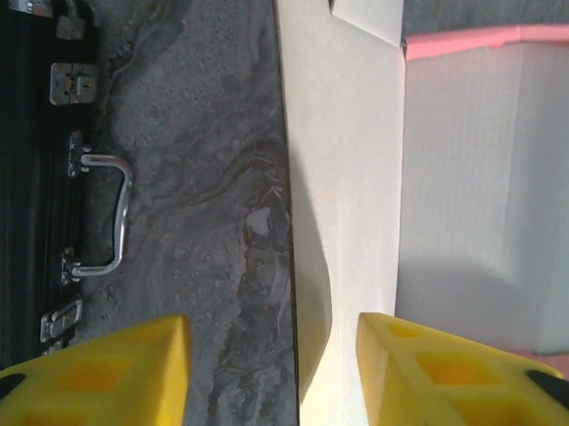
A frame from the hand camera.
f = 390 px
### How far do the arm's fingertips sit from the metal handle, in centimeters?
Roughly 26.1 cm

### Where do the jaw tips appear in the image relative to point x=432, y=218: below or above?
Below

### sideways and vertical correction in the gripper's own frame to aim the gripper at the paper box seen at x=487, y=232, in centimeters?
Right: 13.3 cm and down: 5.2 cm

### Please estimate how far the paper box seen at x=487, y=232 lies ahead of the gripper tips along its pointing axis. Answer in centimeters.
Roughly 13.3 cm

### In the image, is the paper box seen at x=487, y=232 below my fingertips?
No

